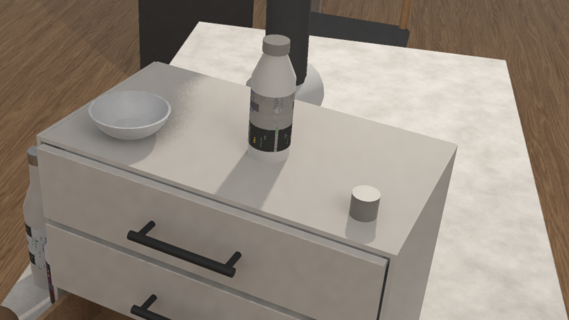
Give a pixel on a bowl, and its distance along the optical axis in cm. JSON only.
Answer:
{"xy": [129, 113], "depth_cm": 93.8}

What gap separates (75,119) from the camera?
0.931 m

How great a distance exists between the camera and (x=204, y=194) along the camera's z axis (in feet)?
2.691

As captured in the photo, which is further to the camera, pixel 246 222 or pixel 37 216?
pixel 37 216

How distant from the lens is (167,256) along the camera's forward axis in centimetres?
87.3

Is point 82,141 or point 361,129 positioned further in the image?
point 361,129

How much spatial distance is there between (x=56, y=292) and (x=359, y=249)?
41.4 cm

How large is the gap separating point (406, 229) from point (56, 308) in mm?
496

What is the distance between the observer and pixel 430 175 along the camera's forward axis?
0.879 m

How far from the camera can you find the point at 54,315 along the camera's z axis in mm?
1003

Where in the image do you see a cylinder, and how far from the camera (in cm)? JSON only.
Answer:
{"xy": [364, 203], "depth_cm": 77.9}

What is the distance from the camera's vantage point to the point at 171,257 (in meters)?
0.871

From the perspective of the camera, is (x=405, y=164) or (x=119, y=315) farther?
(x=119, y=315)

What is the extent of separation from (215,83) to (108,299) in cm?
32.1

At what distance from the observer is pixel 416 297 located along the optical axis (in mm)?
990

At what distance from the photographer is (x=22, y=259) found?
221.3cm

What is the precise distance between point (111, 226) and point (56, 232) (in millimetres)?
95

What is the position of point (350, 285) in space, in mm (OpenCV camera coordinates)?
(68, 128, 774)

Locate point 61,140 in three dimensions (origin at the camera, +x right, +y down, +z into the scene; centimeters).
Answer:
(-26.1, -2.3, 88.7)

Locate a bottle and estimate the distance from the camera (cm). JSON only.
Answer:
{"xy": [272, 102], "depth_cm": 83.6}
